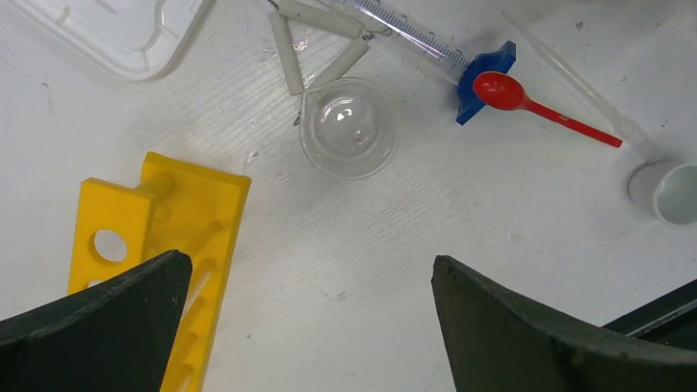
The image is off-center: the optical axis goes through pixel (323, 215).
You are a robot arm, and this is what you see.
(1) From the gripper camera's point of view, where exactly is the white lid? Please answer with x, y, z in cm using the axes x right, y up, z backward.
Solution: (-13.7, 13.3, -28.2)
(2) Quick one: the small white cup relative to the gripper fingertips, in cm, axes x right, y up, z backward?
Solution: (25.3, 3.7, -14.2)
